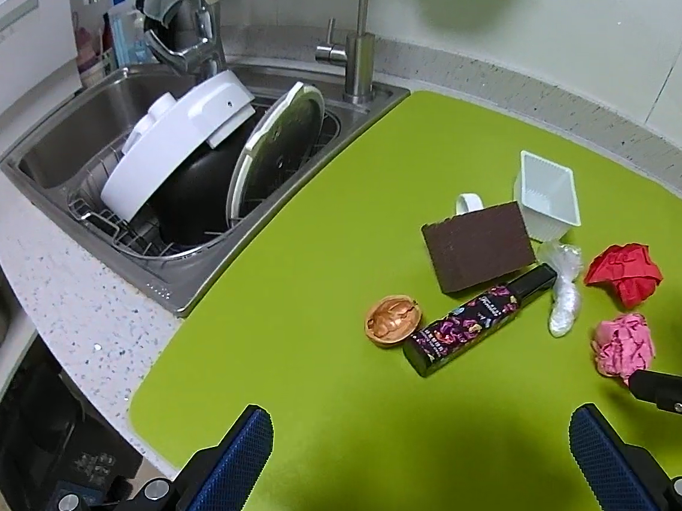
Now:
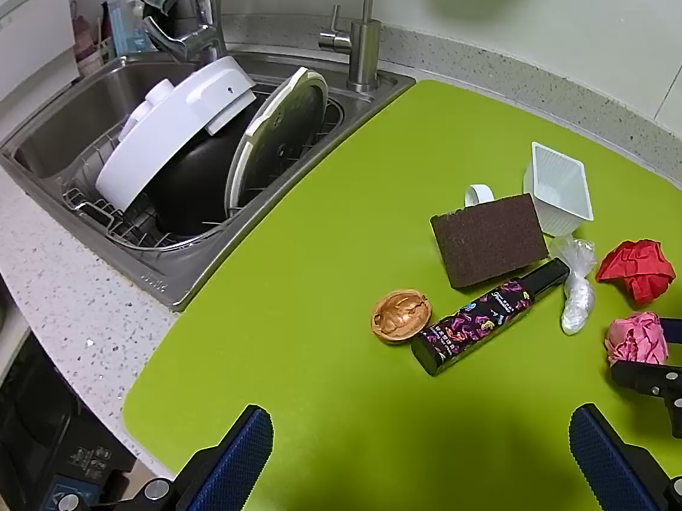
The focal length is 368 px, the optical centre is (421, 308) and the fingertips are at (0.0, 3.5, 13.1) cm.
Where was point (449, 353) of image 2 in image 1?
[438, 355]
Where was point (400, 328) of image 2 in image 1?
[393, 332]
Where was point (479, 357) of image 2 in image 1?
[468, 359]
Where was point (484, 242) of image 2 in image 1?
[472, 248]
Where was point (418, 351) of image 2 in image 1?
[409, 353]
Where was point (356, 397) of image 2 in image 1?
[351, 398]
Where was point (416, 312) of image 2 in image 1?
[407, 317]
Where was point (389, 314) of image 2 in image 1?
[381, 318]
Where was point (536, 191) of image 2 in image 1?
[523, 198]
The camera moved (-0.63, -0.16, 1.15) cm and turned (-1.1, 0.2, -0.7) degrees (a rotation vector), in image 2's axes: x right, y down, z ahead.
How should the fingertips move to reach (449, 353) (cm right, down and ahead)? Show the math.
Match in image 1: (438, 355)
Lens distortion: small
Without the rotation = (438, 355) rotated by (1.1, -0.2, 0.7) degrees = (436, 348)
Shift in x = 436 - 449 = -13 px
Pixels from centre = 436 - 421 = 15 px
Depth = (focal length × move right - pixels from centre × move ahead) / shift = (368 × (-0.63) - 15 × 1.15) / (-13) = (-231.84 - 17.25) / (-13) = -249.09 / (-13) = 19.2 cm
Right of the camera = (x - centre x) × depth / focal length = (449 - 421) × 19.2 / 368 = 1.5 cm
Down from the camera = (y - centre y) × depth / focal length = (353 - 308) × 19.2 / 368 = 2.3 cm
From the fingertips = (right, down, depth) - fingertips = (1.5, 2.3, 19.2) - (0.0, 3.5, 13.1) = (1.5, -1.2, 6.1) cm
Is that point where the fingertips would close? no
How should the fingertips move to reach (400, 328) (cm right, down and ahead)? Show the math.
Match in image 1: (393, 332)
Lens distortion: small
Without the rotation = (393, 332) rotated by (1.1, -0.2, 0.7) degrees = (391, 325)
Shift in x = 391 - 400 = -9 px, too small to triangulate
Depth by eye ≈ 21.4 cm
Right of the camera = (x - centre x) × depth / focal length = (400 - 421) × 21.4 / 368 = -1.2 cm
Down from the camera = (y - centre y) × depth / focal length = (328 - 308) × 21.4 / 368 = 1.2 cm
From the fingertips = (right, down, depth) - fingertips = (-1.2, 1.2, 21.4) - (0.0, 3.5, 13.1) = (-1.2, -2.3, 8.3) cm
Is that point where the fingertips would close? no
